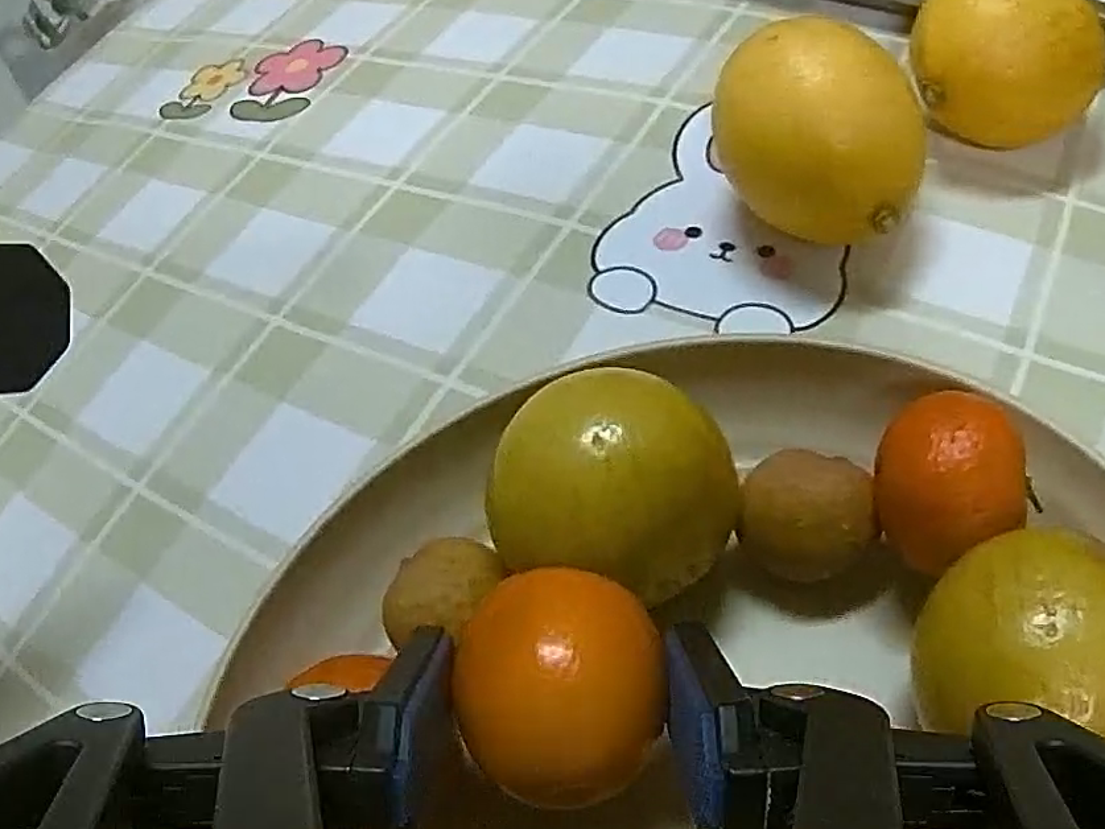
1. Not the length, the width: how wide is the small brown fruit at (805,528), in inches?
Roughly 1.0 in.
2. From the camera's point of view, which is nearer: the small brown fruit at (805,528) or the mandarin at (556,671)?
That would be the mandarin.
